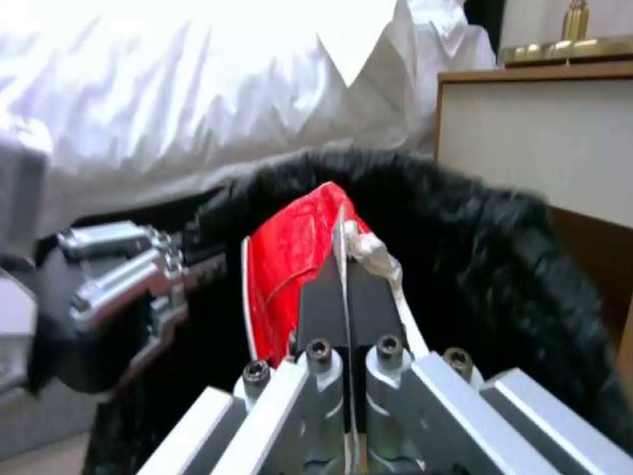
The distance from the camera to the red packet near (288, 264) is 15.5 cm.
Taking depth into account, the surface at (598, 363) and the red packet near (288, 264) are 13.8 cm apart.
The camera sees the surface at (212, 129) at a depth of 52.4 cm.
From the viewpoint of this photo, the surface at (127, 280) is 15.9 cm away.
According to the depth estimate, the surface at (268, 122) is 56.4 cm from the camera.
